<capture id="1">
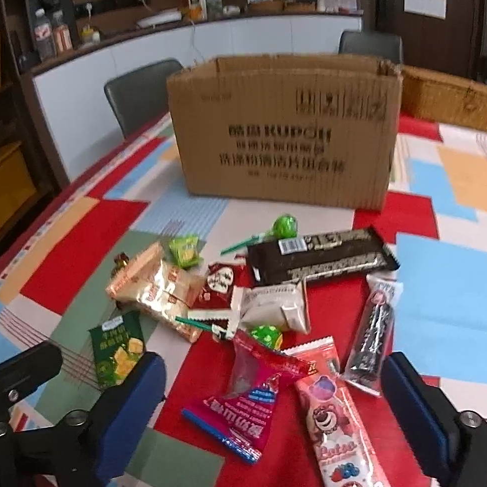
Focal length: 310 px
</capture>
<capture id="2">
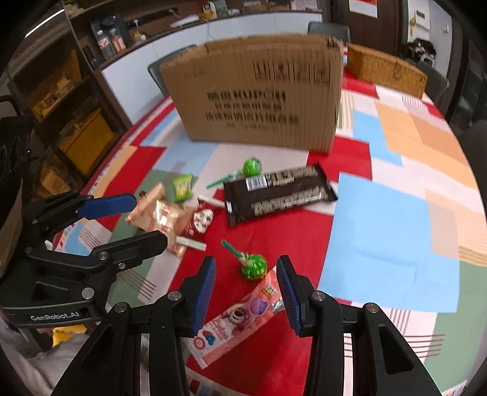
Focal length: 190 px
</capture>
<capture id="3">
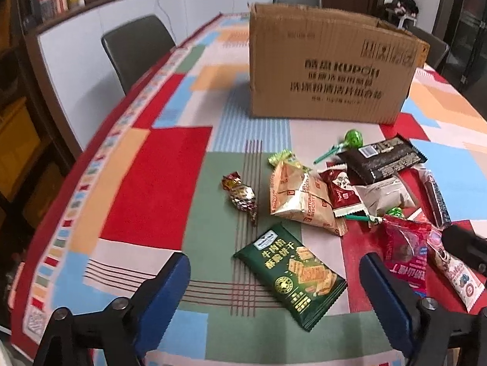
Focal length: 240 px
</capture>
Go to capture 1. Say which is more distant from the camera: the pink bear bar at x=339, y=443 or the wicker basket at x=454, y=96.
The wicker basket.
